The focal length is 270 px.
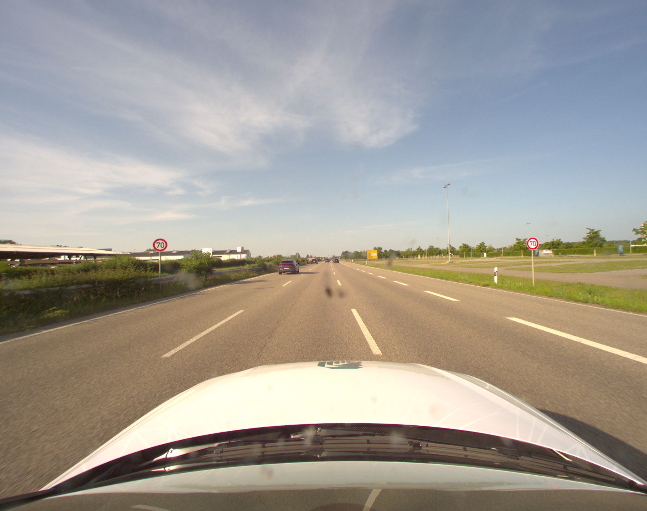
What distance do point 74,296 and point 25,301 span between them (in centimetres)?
120

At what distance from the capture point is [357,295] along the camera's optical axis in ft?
37.3

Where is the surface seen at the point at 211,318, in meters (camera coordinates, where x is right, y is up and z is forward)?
(-2.95, -1.66, 7.37)

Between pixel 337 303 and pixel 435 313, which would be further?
pixel 337 303

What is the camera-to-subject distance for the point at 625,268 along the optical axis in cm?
2858

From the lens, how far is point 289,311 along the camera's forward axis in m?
8.05

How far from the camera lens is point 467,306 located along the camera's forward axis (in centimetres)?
829

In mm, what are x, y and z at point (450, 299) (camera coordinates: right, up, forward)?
(4714, -1600, 9772)

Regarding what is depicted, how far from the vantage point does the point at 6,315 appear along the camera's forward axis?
22.7 ft

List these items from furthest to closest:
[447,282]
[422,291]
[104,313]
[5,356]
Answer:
[447,282]
[422,291]
[104,313]
[5,356]

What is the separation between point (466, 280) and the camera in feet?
54.5

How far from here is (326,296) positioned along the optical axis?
11377mm

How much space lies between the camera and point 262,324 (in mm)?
6569

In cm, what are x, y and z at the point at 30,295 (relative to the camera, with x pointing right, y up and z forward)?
(-774, -105, 759)

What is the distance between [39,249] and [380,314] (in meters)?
89.5

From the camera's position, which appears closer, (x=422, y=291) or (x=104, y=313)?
(x=104, y=313)

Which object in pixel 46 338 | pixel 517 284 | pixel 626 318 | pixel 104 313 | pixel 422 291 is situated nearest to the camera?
pixel 46 338

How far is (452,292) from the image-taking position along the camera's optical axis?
1192cm

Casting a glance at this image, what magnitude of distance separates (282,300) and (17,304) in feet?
22.6

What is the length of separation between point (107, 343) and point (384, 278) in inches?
731

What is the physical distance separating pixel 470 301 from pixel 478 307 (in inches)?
44.8

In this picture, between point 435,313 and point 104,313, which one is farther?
point 104,313

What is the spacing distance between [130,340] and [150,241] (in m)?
8.52
